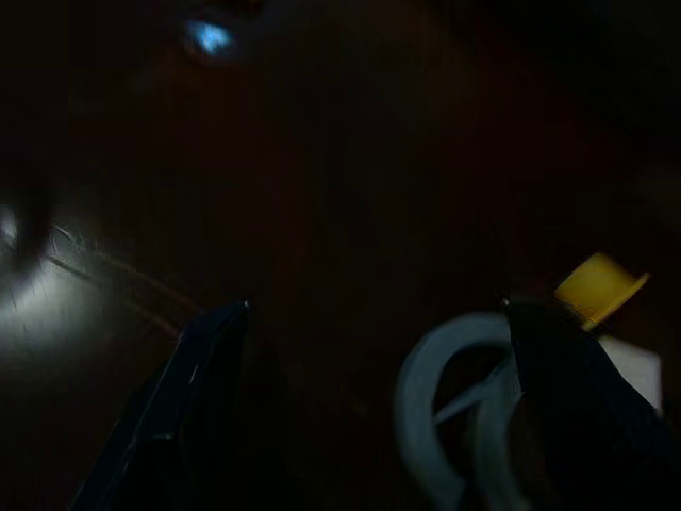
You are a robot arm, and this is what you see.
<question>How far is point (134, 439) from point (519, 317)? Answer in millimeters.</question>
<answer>82 mm</answer>
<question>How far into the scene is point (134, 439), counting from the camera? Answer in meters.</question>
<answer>0.065 m</answer>
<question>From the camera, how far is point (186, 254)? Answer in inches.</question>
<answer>5.3 in</answer>
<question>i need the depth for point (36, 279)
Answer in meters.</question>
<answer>0.123 m</answer>
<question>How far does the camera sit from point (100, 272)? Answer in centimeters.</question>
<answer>12.7 cm</answer>
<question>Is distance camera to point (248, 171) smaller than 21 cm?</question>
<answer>Yes</answer>
